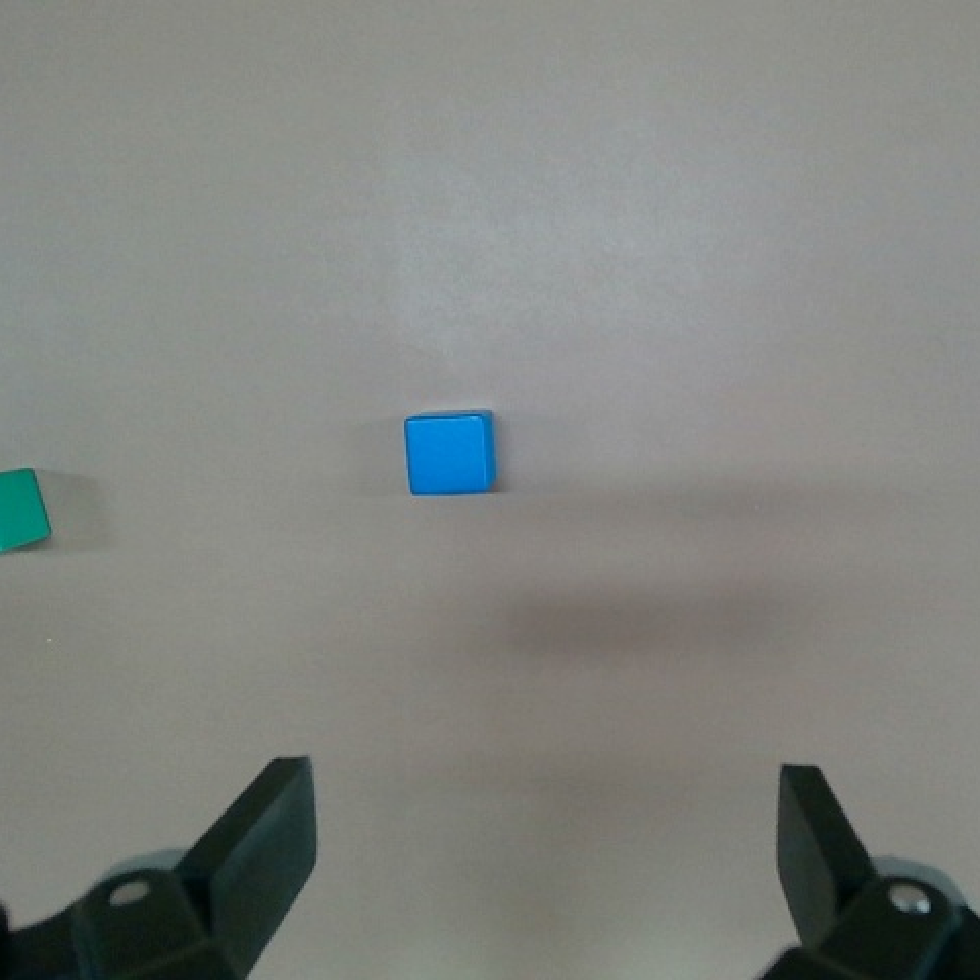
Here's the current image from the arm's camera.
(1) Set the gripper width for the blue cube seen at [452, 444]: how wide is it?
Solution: 56 millimetres.
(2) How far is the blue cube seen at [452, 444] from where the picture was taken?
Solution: 497 millimetres.
